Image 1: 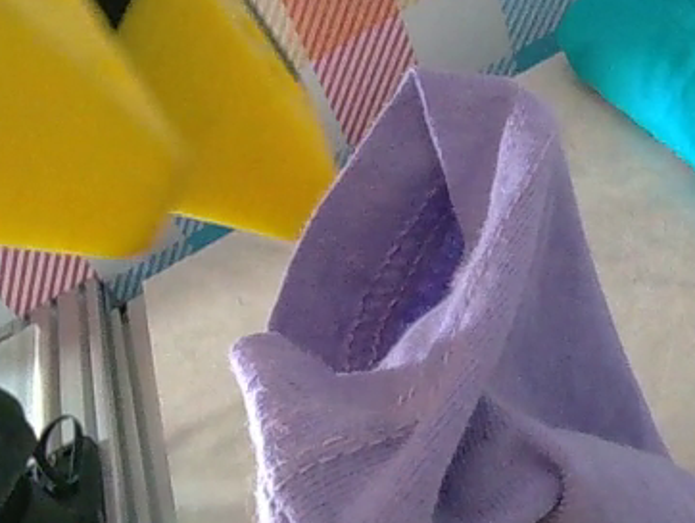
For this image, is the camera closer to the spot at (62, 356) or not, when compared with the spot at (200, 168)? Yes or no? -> No.
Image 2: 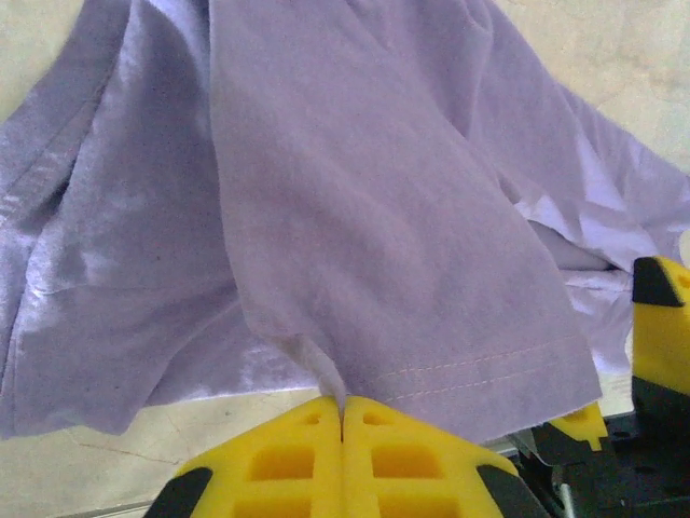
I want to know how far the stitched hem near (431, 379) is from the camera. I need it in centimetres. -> 13.0
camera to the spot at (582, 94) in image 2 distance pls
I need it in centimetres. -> 31.9
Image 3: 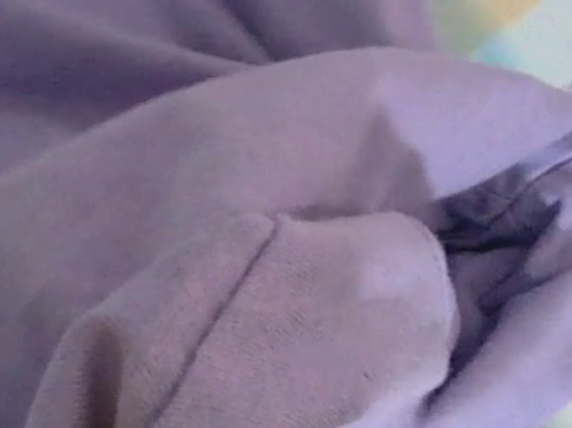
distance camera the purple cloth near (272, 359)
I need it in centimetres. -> 8.5
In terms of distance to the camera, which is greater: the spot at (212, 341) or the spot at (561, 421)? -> spot at (561, 421)
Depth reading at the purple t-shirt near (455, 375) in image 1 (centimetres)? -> 7.9
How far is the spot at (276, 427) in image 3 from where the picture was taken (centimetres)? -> 8.1
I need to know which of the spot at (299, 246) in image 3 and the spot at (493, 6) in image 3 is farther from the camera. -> spot at (493, 6) in image 3
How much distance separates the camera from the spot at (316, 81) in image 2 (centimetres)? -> 17.8
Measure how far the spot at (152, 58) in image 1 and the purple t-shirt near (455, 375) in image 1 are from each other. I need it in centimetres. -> 10.3
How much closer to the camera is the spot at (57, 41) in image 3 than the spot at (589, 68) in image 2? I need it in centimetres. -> 13.5
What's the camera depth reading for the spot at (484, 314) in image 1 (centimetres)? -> 8.4
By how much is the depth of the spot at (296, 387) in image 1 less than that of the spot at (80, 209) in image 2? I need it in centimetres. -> 8.4
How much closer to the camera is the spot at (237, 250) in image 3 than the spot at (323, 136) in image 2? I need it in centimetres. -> 8.2
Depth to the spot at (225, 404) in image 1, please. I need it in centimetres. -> 49.2
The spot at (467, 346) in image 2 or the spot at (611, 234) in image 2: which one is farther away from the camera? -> spot at (611, 234) in image 2
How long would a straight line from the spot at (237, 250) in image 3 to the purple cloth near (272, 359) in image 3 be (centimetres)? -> 1.4
